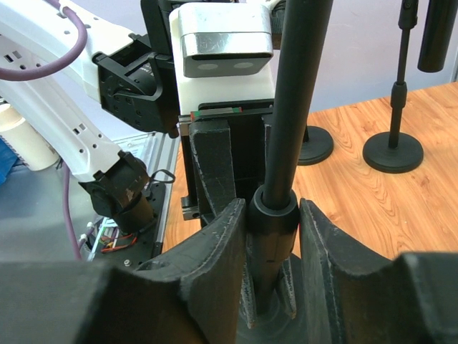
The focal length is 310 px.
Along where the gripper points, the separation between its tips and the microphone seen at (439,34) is 12.5 in.
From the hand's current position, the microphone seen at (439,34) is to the right.
